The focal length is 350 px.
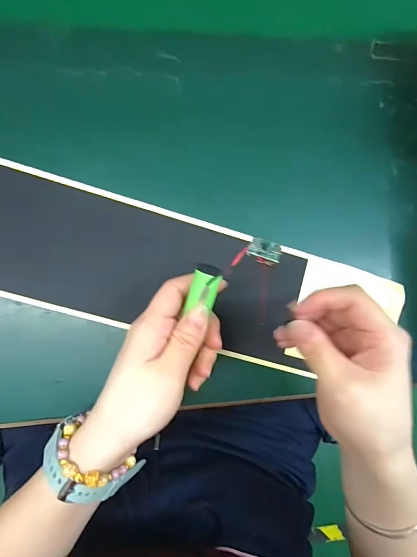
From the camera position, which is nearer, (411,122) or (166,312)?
(166,312)

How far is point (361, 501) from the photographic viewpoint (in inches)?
9.42

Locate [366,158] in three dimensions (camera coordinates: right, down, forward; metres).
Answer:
(0.157, -0.117, 0.350)

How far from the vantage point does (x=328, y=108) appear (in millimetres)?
359

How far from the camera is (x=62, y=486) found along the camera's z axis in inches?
8.37

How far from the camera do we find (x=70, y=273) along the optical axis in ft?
1.574

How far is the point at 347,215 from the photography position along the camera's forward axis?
1.195 feet

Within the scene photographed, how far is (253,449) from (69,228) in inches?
14.88

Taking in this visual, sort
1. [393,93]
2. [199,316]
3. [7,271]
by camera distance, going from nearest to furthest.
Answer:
[199,316]
[393,93]
[7,271]

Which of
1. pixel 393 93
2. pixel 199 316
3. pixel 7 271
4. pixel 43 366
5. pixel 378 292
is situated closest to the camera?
pixel 199 316

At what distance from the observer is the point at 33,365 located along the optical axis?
288 millimetres

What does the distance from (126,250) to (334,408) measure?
380 millimetres

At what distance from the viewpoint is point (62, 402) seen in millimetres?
286

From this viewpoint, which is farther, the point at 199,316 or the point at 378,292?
the point at 378,292

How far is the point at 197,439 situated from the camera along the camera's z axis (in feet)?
1.369

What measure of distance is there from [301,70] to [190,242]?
0.800 feet

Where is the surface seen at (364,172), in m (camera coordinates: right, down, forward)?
(0.156, -0.103, 0.351)

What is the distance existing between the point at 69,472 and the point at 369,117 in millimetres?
394

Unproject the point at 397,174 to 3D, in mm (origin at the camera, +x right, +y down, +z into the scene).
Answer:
(184, -99, 342)

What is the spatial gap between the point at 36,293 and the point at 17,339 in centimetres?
17.9

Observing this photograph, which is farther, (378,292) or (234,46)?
(234,46)

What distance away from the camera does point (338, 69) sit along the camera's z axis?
35.1 cm

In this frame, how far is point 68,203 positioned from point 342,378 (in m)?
0.406
